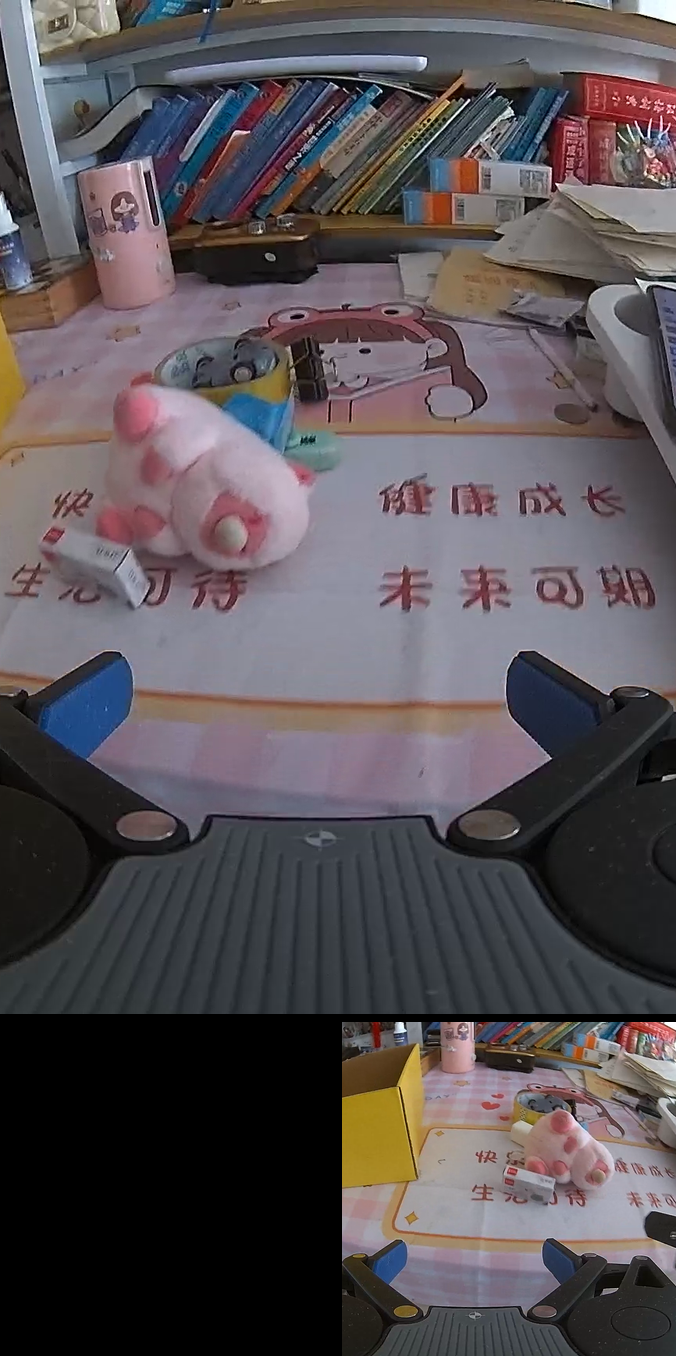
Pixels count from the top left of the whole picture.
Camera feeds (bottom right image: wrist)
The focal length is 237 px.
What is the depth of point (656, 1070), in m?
0.403
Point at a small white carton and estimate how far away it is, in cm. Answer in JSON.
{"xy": [528, 1184], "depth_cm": 23.2}
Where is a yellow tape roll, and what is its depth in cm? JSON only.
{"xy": [538, 1107], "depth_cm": 32.5}
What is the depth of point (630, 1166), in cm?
29.4
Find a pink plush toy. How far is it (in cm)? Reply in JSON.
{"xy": [567, 1150], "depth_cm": 22.4}
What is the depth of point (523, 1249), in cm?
20.9
